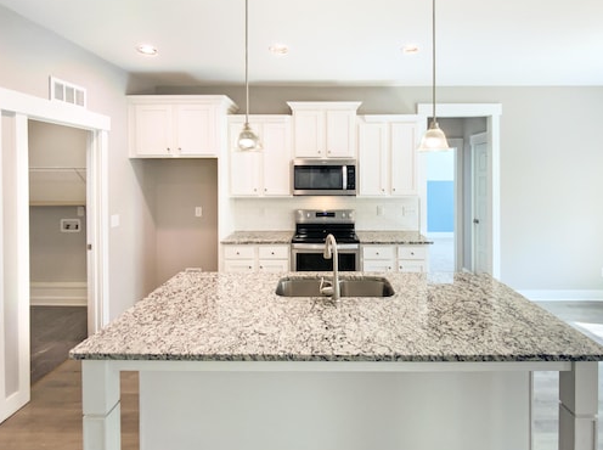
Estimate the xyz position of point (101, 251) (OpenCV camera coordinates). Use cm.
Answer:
(-173, 23, 384)

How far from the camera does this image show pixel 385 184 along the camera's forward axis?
475 centimetres

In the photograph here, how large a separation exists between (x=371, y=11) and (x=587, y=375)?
246 centimetres

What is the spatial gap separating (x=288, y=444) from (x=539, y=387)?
1.93 metres

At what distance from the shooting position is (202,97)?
448 cm

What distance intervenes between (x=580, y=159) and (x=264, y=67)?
3810 mm

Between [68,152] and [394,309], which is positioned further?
[68,152]

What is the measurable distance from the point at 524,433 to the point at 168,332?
1775 millimetres

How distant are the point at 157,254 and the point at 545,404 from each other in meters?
4.08

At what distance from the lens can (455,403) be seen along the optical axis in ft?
6.80

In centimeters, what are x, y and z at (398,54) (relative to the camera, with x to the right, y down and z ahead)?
(84, -148, 379)

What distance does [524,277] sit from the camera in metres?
5.10

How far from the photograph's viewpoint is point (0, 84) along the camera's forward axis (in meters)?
2.76

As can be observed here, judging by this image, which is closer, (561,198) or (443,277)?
(443,277)

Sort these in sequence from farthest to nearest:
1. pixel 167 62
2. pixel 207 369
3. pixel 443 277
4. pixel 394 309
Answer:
pixel 167 62
pixel 443 277
pixel 394 309
pixel 207 369

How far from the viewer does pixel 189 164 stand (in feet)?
16.5

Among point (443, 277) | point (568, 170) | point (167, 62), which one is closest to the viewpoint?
point (443, 277)

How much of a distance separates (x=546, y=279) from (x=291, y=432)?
4.22 meters

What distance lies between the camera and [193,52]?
3.81 metres

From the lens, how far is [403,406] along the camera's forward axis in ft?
6.86

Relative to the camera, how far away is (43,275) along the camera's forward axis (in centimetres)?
551

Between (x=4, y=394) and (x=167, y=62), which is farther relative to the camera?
(x=167, y=62)

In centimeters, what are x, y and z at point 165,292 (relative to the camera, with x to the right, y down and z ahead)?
(-73, 37, 237)
